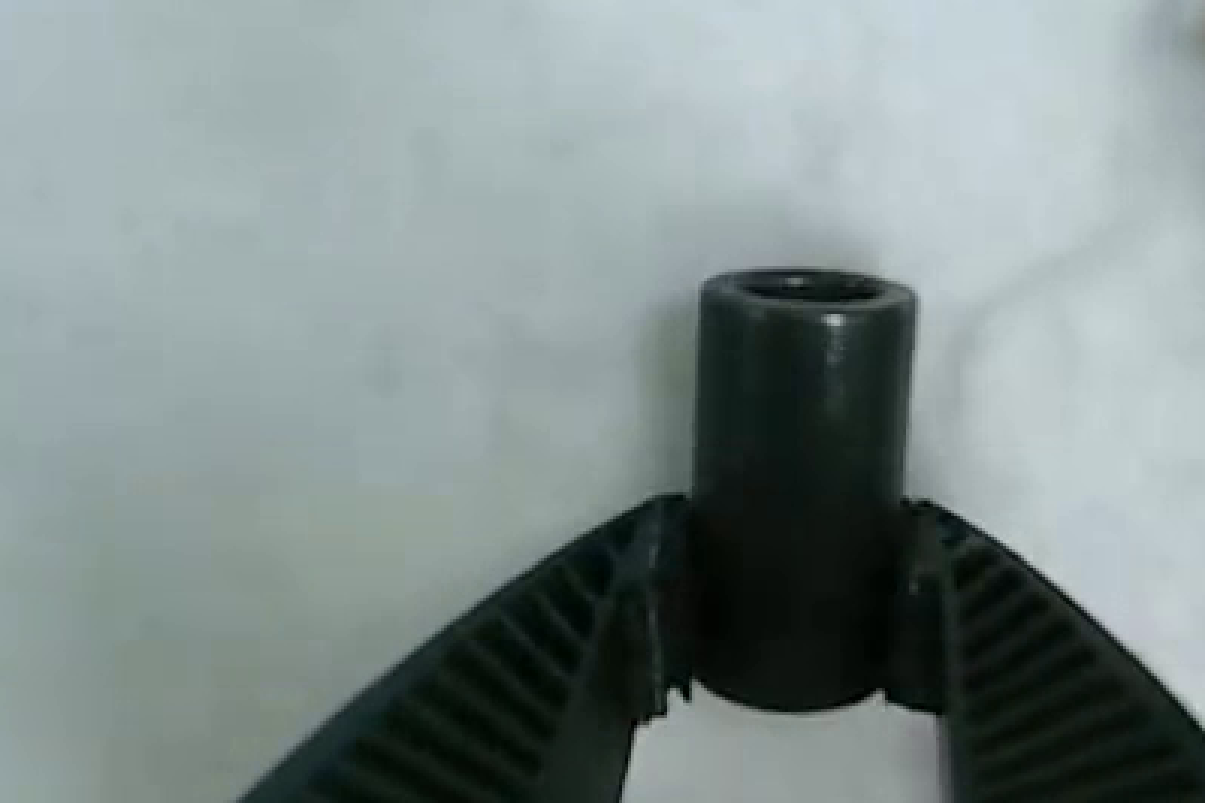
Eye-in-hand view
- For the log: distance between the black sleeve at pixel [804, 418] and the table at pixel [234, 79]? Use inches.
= 2.6
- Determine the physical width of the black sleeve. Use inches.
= 0.8
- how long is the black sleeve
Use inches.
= 1.6
